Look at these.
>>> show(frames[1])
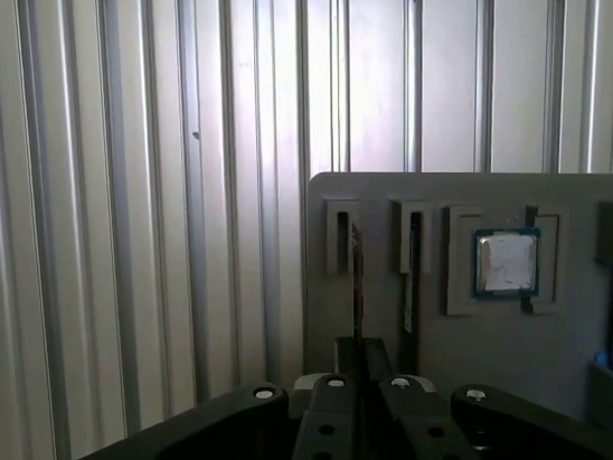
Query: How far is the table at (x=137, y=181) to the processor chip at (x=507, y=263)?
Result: 0.197 m.
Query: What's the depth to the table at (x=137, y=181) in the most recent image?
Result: 0.236 m.
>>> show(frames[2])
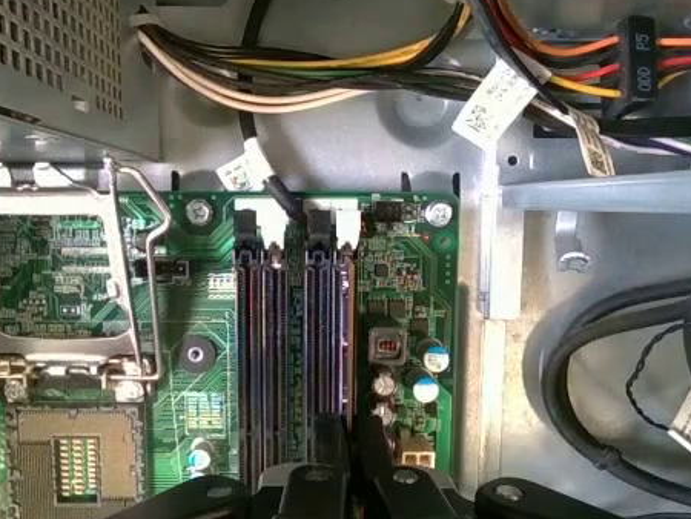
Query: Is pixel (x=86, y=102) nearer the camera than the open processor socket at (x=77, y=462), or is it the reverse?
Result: Pixel (x=86, y=102).
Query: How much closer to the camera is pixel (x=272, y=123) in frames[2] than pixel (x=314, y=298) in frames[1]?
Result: 0.043 m.
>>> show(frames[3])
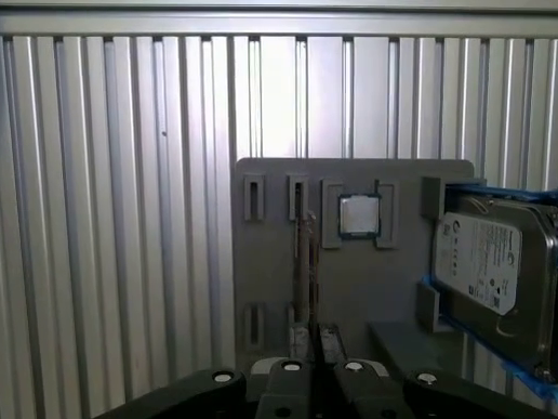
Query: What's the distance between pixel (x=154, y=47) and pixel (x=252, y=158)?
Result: 0.120 m.
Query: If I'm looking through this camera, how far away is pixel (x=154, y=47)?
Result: 0.350 m.
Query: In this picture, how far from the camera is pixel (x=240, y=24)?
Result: 0.349 m.
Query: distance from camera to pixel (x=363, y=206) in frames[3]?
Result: 0.350 m.
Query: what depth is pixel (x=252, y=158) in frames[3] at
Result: 0.355 m.
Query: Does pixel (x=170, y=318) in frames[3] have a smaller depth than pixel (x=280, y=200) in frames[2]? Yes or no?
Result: No.
